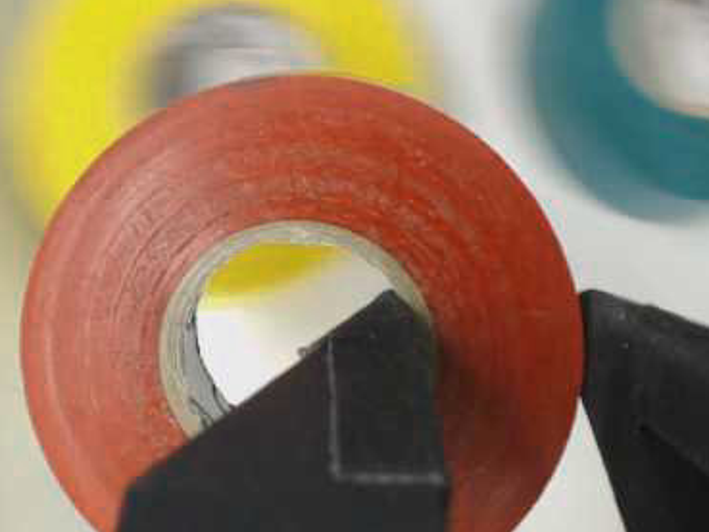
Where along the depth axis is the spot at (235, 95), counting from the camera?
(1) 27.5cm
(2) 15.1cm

(2)

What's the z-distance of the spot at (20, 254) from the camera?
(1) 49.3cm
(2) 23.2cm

(2)

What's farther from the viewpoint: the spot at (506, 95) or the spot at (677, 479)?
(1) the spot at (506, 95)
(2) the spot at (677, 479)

(1)

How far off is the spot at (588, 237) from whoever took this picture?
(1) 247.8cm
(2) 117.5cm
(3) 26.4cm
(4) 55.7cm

(3)

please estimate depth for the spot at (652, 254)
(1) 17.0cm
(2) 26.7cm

(2)

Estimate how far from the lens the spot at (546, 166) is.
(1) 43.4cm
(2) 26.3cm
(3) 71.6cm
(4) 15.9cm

(2)

